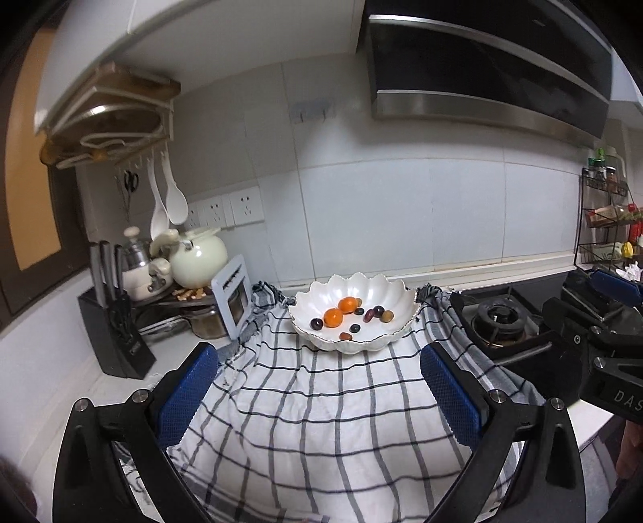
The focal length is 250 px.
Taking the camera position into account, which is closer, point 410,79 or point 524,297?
point 410,79

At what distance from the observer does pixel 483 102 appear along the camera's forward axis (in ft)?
1.188

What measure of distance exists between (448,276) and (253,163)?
61.8 centimetres

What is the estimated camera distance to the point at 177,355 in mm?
523

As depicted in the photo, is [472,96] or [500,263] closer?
[472,96]

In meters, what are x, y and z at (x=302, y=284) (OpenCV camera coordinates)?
(-0.047, 0.031, 0.697)

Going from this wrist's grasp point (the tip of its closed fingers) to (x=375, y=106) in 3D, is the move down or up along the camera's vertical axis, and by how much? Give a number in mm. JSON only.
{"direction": "up", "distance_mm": 389}

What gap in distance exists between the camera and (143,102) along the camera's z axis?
12.64 inches

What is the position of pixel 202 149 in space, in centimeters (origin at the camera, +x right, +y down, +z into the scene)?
(-31.4, -33.3, 55.5)

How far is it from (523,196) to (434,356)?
2.549 feet

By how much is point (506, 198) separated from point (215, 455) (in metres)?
0.910

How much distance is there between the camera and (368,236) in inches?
24.87

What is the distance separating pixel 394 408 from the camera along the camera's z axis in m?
0.332

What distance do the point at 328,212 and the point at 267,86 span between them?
1.232 feet

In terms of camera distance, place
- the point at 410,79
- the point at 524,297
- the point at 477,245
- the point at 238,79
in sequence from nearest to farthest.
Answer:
the point at 410,79 → the point at 524,297 → the point at 238,79 → the point at 477,245

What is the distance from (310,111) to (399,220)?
35.8cm

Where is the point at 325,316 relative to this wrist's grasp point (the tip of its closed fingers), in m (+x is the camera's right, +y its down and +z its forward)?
(0.015, 0.061, 0.419)

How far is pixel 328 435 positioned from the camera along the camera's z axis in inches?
12.04

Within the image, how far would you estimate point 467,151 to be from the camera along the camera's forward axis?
51.3 centimetres

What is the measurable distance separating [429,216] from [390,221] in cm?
11.1

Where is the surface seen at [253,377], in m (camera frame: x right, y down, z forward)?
(-0.127, 0.202, 0.439)

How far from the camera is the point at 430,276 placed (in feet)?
2.128

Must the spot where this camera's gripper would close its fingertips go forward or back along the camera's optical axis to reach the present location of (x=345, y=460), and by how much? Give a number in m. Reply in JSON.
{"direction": "forward", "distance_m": 0.132}

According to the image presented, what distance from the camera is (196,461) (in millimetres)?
258

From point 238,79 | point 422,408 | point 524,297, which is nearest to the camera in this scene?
point 422,408

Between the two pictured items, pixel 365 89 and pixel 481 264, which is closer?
pixel 365 89

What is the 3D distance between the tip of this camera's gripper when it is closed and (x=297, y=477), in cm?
26.1
